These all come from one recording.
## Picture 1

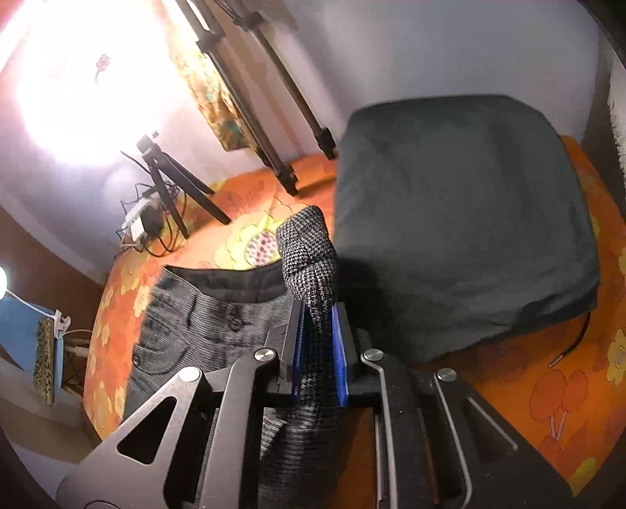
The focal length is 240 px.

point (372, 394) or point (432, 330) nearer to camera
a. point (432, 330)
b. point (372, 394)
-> b. point (372, 394)
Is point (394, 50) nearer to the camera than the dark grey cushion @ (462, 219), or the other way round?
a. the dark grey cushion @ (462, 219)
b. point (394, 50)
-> a. the dark grey cushion @ (462, 219)
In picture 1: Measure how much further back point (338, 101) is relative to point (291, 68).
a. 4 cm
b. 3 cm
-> a. 4 cm
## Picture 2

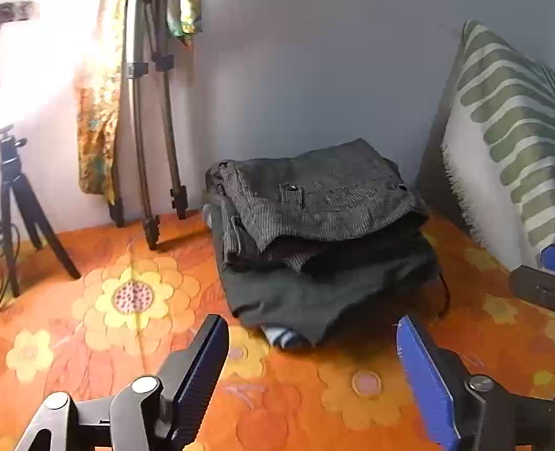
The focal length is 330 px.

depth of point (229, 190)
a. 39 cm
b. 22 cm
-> a. 39 cm
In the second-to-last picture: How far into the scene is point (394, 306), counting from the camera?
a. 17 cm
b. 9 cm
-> a. 17 cm
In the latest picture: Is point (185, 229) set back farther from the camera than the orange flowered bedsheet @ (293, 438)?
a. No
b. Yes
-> b. Yes
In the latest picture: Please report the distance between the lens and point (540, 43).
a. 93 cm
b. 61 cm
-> b. 61 cm
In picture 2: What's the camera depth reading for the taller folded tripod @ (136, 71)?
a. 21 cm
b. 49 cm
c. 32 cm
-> c. 32 cm
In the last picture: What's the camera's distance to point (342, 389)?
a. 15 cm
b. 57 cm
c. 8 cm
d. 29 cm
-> d. 29 cm
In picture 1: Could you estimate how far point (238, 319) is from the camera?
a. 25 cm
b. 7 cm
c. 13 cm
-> a. 25 cm
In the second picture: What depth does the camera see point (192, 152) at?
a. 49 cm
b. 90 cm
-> a. 49 cm
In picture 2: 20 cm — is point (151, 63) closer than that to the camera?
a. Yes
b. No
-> b. No
